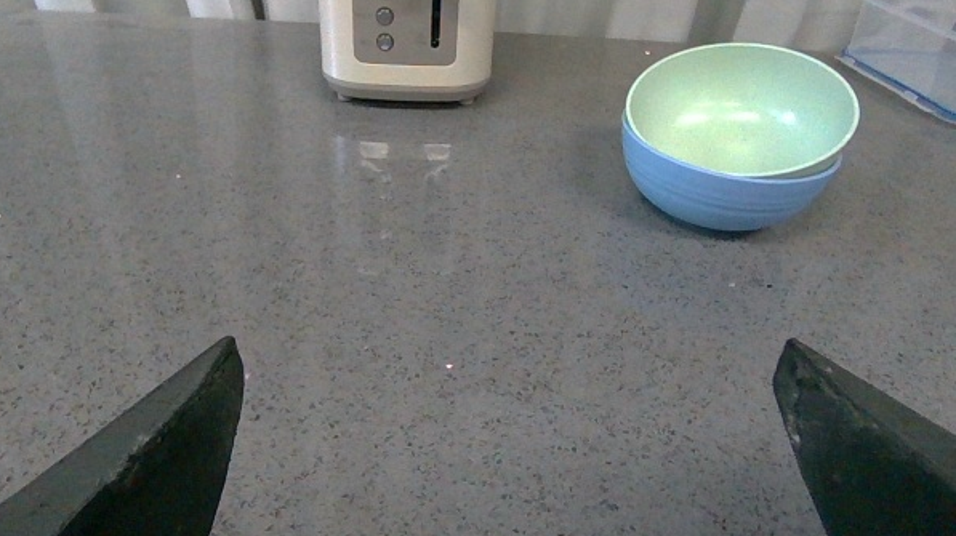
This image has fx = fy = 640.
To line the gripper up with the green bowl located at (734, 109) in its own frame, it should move 20 cm to the right and 8 cm down.
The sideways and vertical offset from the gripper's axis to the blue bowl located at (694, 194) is 14 cm to the right and 10 cm down.
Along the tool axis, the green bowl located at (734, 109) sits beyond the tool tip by 36 cm.
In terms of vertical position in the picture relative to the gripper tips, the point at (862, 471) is further down.
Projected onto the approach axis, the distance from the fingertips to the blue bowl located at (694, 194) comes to 25 cm.
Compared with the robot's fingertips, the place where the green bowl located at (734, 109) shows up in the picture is higher.
